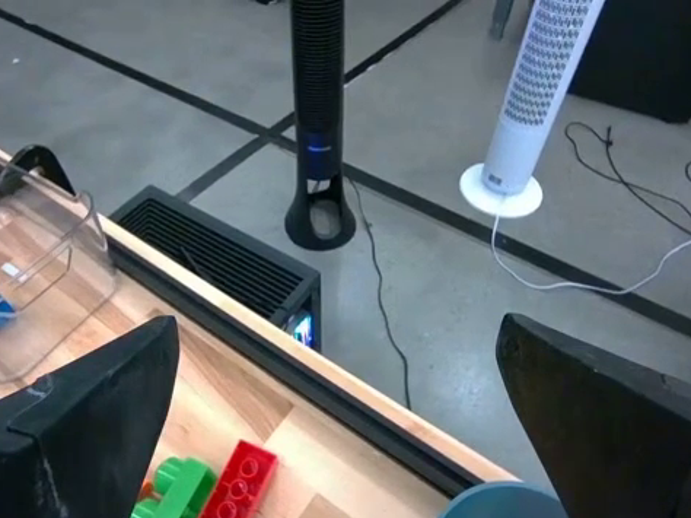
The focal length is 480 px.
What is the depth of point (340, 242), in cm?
162.1
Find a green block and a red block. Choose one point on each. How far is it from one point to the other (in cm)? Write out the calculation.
Green block: at (184, 479), depth ≈ 33.2 cm
Red block: at (239, 491), depth ≈ 33.8 cm
Offset across the image ≈ 4.0 cm
Depth offset = 33.8 - 33.2 = 0.6 cm
Distance = √(offset across the image² + depth offset²) = √(4.0² + 0.6²) = 4.0 cm
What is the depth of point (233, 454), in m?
0.35
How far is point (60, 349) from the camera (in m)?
0.44
